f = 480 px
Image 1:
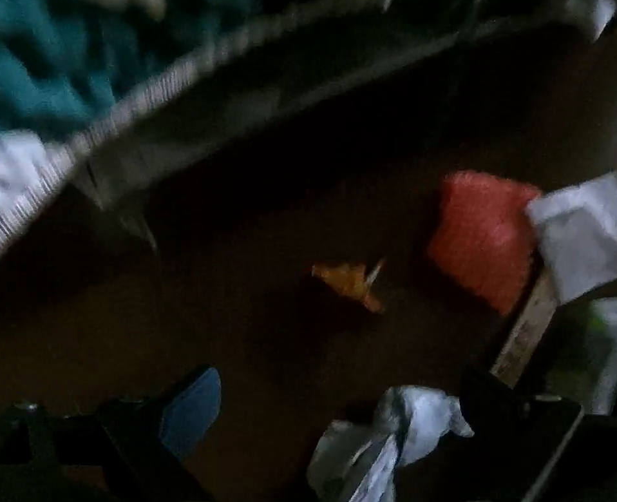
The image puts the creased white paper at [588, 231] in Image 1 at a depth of 13.3 inches.
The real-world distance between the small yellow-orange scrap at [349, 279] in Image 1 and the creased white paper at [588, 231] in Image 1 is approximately 7.9 inches.
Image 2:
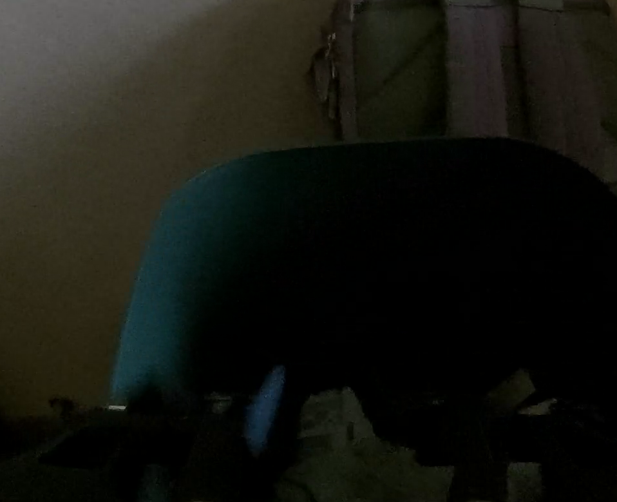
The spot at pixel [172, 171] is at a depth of 21.3 inches.
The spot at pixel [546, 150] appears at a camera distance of 9.3 inches.
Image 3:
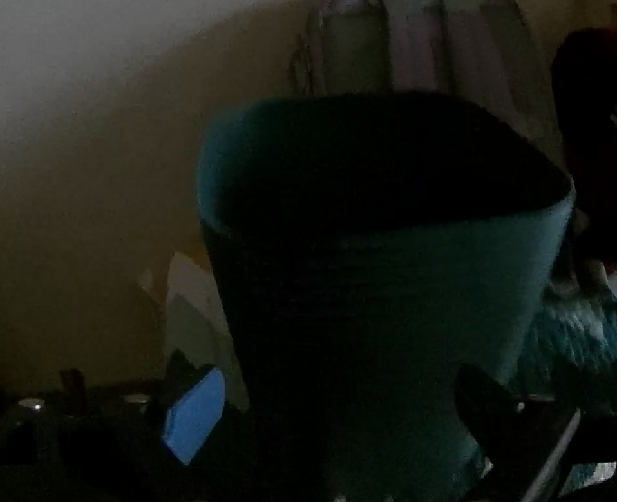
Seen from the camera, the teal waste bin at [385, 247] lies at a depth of 8.8 inches.
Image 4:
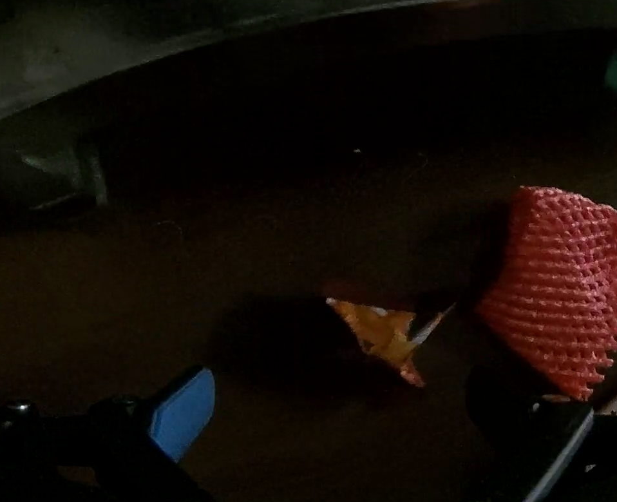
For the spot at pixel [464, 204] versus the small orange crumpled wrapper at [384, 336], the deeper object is the spot at pixel [464, 204].
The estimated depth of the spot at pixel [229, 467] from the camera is 8.3 inches.
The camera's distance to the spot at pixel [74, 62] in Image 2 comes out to 17.5 inches.
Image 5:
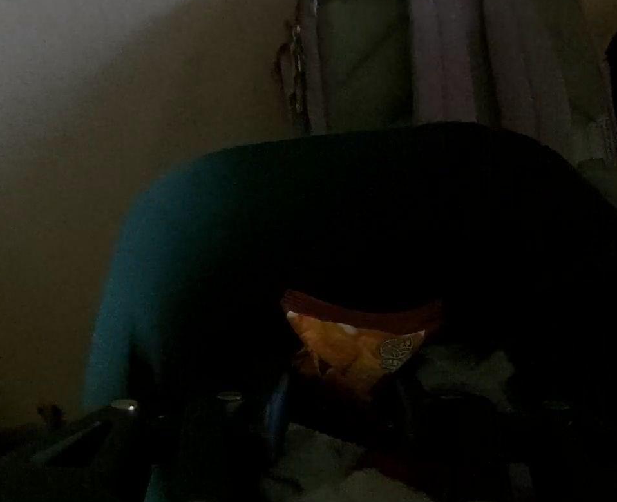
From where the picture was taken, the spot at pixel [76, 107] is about 18.3 inches away.
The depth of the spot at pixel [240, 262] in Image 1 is 14.0 inches.
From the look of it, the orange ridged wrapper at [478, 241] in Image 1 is 13.7 inches from the camera.
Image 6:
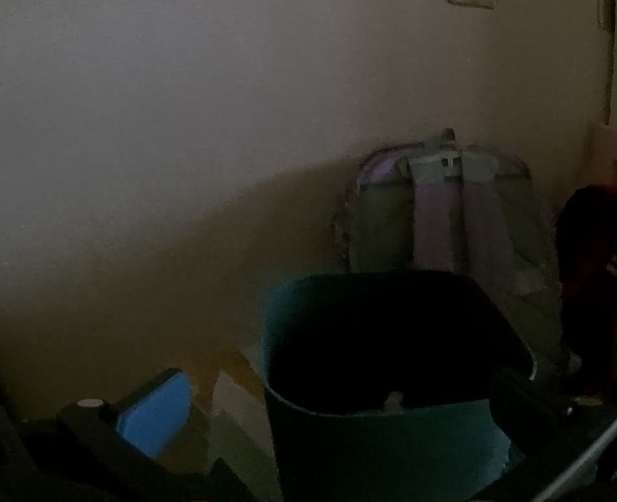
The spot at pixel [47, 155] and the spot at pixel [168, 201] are 8.5 inches apart.
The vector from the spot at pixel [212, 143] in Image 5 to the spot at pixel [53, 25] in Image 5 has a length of 8.9 inches.
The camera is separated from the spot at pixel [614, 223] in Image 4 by 8.4 inches.
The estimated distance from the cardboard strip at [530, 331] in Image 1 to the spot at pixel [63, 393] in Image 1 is 14.2 inches.
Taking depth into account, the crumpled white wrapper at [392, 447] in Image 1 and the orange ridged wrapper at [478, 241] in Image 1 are 6.5 inches apart.
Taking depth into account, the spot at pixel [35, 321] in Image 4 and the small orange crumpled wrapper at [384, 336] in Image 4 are 6.7 inches apart.
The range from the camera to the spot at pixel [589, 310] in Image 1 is 12.9 inches.
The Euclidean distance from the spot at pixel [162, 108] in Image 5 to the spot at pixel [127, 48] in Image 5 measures 3.1 inches.
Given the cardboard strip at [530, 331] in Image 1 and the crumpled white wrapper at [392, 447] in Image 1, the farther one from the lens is the cardboard strip.
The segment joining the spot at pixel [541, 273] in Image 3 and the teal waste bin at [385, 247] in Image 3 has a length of 4.5 inches.
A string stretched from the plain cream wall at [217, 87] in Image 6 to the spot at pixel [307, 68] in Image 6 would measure 5.2 inches.
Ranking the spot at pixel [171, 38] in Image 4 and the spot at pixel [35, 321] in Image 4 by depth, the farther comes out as the spot at pixel [35, 321] in Image 4.
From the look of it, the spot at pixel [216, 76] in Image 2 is 18.9 inches from the camera.
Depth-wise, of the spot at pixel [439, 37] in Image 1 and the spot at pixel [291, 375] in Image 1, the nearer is the spot at pixel [439, 37] in Image 1.
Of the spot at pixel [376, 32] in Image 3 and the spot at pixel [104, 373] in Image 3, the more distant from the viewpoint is the spot at pixel [104, 373] in Image 3.
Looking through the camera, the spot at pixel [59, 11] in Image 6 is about 23.0 inches away.
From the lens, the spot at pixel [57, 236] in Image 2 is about 22.6 inches away.
